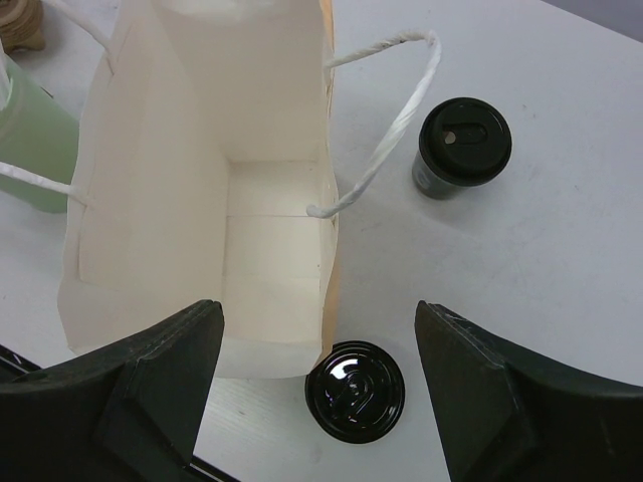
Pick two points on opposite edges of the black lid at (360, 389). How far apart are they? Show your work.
True size ≈ 9.1 cm
Edge pixels: (324, 430), (390, 356)
Size in the image = sqrt((390 - 324)^2 + (430 - 356)^2) = 99 px
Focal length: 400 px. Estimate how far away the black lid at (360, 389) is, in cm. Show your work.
Distance = focal length * true size / size in the image = 400 * 9.1 / 99 = 36.8 cm
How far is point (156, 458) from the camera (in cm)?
9.0
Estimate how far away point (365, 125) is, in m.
0.484
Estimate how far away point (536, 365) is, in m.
0.082
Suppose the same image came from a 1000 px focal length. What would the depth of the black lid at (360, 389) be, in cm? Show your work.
Distance = focal length * true size / size in the image = 1000 * 9.1 / 99 = 91.9 cm
